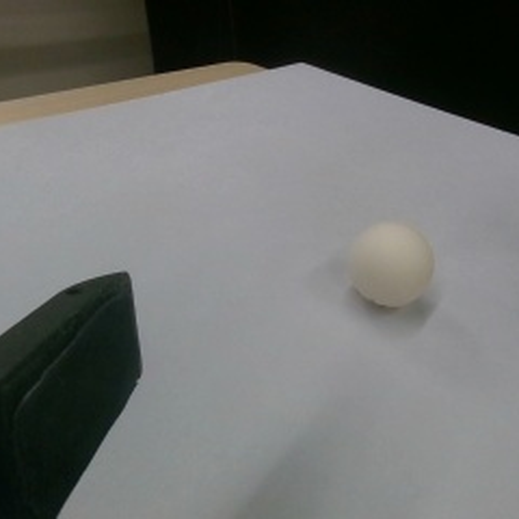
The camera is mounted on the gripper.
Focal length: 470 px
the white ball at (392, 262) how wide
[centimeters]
3.7 cm.
